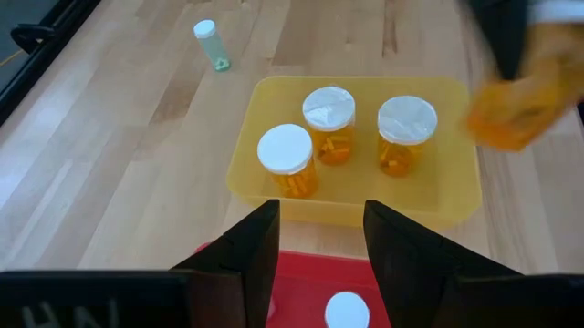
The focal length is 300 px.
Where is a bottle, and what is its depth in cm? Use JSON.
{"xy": [205, 32], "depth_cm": 35.2}
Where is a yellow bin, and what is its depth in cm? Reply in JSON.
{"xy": [434, 195], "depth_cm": 27.0}
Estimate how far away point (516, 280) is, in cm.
4.0
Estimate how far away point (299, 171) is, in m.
0.237
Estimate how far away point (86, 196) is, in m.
0.337
